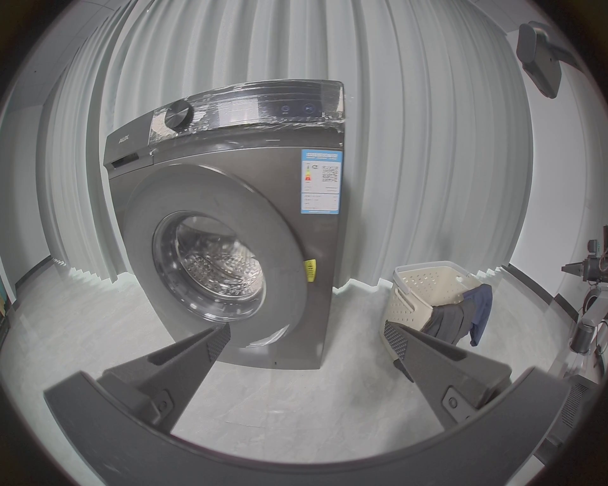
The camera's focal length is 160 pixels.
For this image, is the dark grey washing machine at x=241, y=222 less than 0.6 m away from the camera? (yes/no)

yes

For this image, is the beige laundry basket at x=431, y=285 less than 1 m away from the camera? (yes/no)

yes

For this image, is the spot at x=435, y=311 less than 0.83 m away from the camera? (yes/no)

yes

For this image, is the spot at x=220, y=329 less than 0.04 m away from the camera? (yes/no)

no

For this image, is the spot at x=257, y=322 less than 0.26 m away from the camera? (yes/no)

no

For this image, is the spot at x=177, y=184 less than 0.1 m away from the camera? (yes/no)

no

